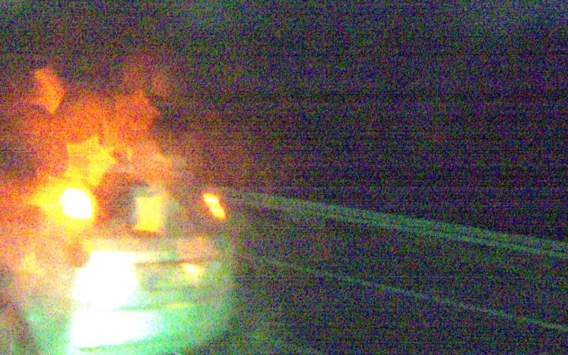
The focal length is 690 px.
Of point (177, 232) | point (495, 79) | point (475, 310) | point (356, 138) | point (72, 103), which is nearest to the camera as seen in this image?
point (177, 232)

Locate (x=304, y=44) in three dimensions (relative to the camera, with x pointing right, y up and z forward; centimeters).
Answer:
(62, 381, 2029)

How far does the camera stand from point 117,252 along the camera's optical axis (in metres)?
3.46

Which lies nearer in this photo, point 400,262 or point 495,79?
point 400,262

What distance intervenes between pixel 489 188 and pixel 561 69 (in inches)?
162

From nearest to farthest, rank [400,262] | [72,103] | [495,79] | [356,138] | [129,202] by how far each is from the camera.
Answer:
[129,202], [400,262], [495,79], [356,138], [72,103]

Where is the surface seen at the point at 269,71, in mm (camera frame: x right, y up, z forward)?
(-472, 3355, 22554)

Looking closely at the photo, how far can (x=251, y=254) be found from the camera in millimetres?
3282

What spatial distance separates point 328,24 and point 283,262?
16799 millimetres

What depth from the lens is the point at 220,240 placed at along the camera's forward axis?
336 cm

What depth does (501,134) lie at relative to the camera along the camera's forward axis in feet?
62.7

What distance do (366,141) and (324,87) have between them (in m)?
5.52

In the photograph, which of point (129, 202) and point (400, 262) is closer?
point (129, 202)

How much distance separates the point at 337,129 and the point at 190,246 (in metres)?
22.3

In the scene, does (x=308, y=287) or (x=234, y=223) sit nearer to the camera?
(x=234, y=223)

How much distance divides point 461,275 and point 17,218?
373 inches

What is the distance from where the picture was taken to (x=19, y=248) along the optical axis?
3.81m

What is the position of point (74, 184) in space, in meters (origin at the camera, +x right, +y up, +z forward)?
(-1.19, -0.04, 3.98)

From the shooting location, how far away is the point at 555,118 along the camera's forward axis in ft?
56.3

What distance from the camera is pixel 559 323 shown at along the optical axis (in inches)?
329

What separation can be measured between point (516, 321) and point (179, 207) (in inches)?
236

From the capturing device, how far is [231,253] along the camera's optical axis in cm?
338

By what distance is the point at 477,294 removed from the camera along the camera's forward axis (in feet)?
32.1
